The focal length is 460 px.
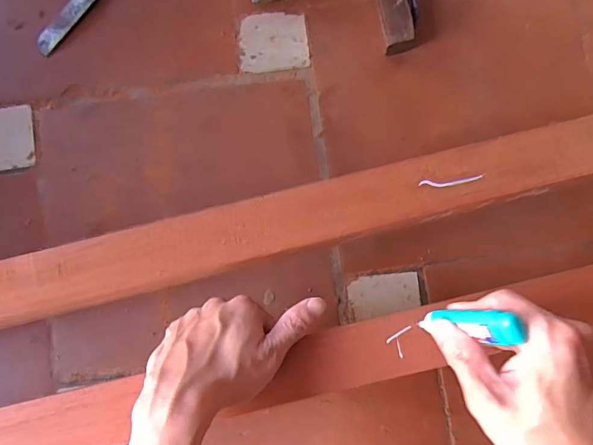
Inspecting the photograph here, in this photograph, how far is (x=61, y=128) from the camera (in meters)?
0.511

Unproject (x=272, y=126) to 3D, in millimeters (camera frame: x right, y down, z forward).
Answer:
(-27, -103, 516)

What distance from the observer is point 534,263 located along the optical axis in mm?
470

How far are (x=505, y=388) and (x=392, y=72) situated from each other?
365 millimetres

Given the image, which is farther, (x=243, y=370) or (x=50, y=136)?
(x=50, y=136)

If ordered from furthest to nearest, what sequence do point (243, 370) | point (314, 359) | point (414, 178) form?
point (414, 178)
point (314, 359)
point (243, 370)

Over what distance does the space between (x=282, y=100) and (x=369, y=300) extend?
0.236m

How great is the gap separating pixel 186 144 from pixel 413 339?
31.2 cm

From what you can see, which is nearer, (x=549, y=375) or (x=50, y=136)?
(x=549, y=375)

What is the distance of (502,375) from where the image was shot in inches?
11.13

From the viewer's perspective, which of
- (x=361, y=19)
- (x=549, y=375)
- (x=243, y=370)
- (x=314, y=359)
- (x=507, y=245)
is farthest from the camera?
(x=361, y=19)

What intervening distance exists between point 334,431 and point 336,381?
0.107 m

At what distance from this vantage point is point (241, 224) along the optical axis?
15.22 inches

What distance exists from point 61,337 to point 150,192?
0.568 feet

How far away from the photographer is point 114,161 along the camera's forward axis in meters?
0.492

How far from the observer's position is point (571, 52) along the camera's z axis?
0.531 metres

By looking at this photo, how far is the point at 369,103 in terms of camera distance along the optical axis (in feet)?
1.704

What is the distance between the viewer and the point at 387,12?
507 mm

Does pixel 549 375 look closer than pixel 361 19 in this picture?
Yes

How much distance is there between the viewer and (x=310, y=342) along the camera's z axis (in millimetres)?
355

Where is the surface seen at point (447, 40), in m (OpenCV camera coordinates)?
(0.167, -0.198, 0.534)

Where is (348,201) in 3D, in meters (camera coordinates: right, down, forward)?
(0.043, -0.017, 0.388)

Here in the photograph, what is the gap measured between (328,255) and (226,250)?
0.136 metres
